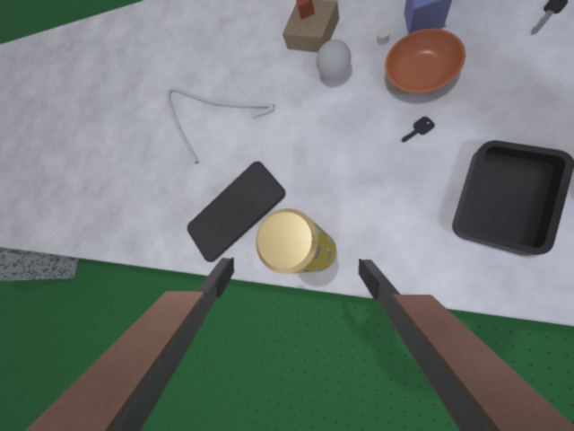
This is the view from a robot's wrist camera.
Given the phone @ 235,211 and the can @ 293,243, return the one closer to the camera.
The can.
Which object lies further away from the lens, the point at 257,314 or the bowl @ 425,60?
The point at 257,314.
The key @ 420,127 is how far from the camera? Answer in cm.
31.0 centimetres.
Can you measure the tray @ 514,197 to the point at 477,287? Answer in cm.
10.5 centimetres.
